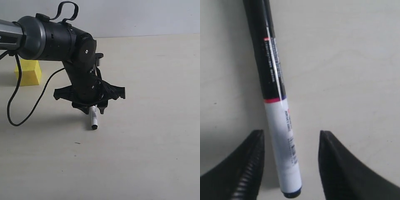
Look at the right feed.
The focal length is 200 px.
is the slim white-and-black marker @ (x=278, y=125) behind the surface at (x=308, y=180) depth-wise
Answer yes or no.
no
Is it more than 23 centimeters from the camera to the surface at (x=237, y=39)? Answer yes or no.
no
